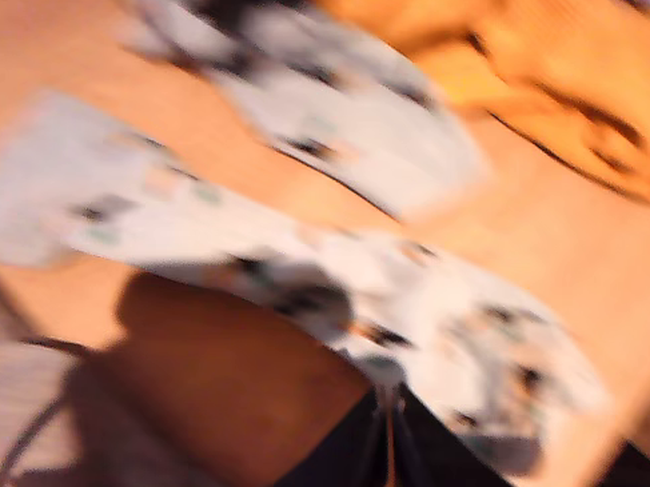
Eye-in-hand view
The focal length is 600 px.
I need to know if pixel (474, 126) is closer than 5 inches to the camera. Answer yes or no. No.
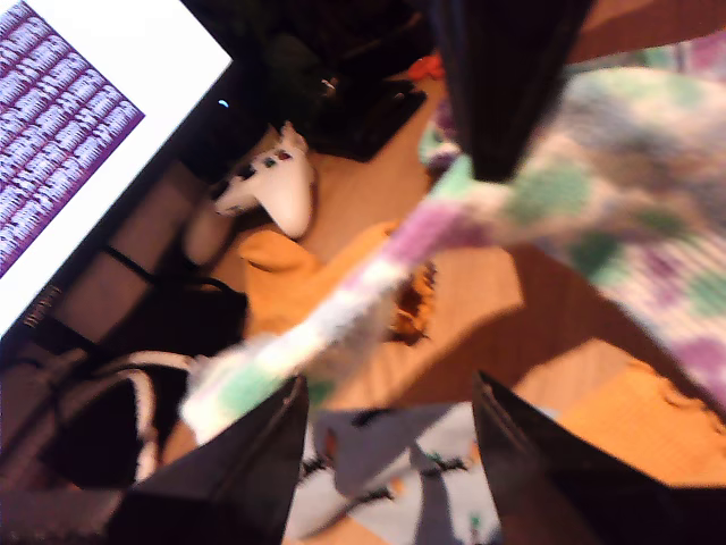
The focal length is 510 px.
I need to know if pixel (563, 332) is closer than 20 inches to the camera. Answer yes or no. Yes.
